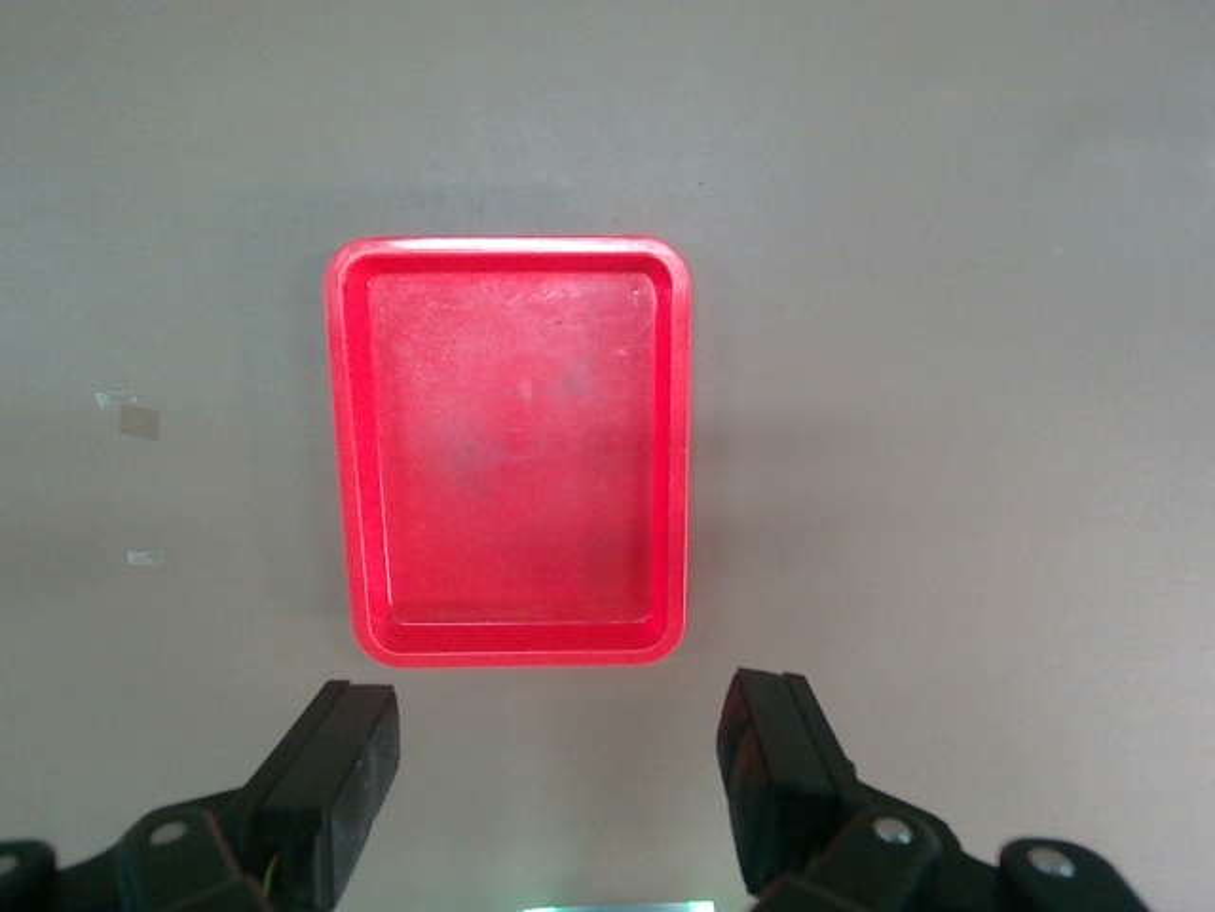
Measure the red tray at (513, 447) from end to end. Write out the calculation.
Real span ≈ 33.1 cm
Edges: (508, 238), (508, 665)
Span in the image = 665 - 238 = 427 px
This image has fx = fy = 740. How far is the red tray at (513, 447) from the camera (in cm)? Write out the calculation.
Depth = focal length × real span / span in the image = 740 × 33.1 / 427 = 57.4 cm
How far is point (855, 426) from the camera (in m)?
0.583
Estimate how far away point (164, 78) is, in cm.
52.3
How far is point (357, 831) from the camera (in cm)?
16.2
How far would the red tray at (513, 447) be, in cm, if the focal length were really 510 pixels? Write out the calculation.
Depth = focal length × real span / span in the image = 510 × 33.1 / 427 = 39.5 cm
